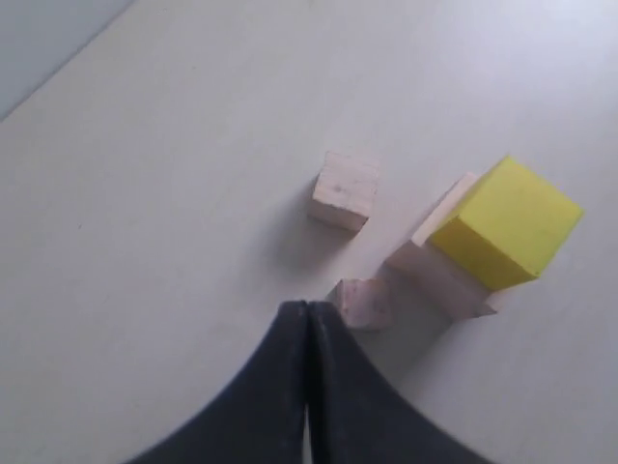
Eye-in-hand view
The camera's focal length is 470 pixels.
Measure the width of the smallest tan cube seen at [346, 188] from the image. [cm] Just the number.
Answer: 4.7
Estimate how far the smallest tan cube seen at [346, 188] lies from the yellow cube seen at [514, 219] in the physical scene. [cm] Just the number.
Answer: 13.6
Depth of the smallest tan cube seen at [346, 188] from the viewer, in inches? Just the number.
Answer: 15.3
